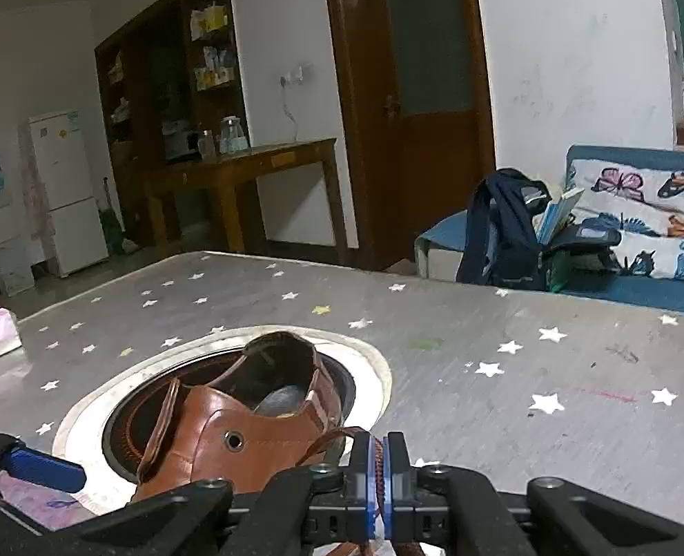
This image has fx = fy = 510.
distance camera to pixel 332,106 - 103 in
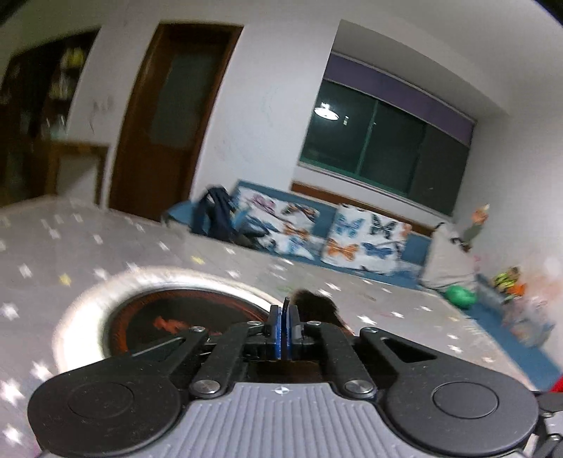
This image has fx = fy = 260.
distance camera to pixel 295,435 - 2 in
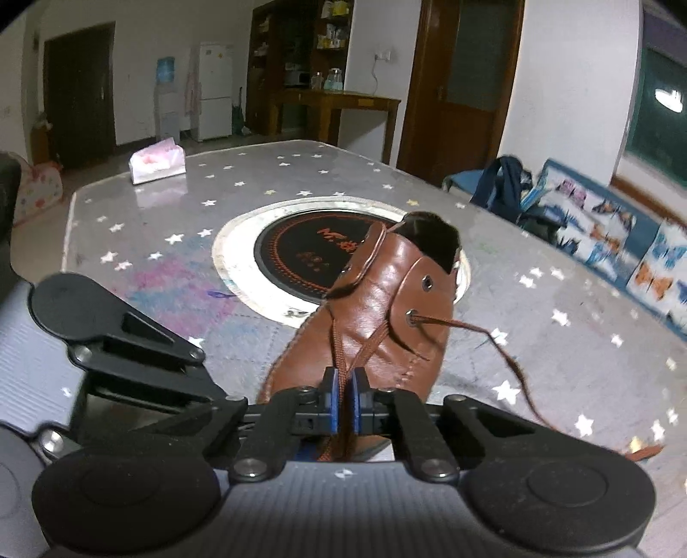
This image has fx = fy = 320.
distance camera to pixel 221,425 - 3 in
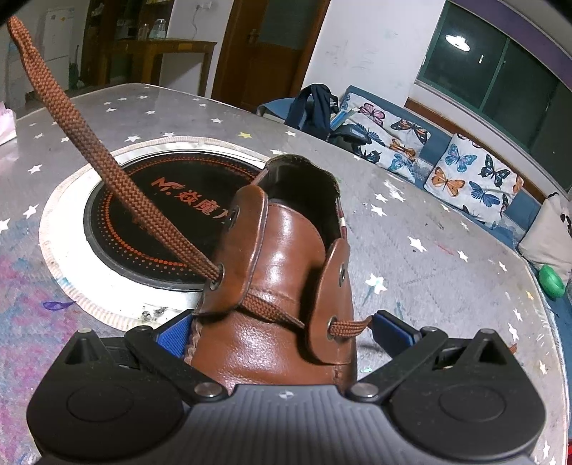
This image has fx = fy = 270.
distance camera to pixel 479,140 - 69 in
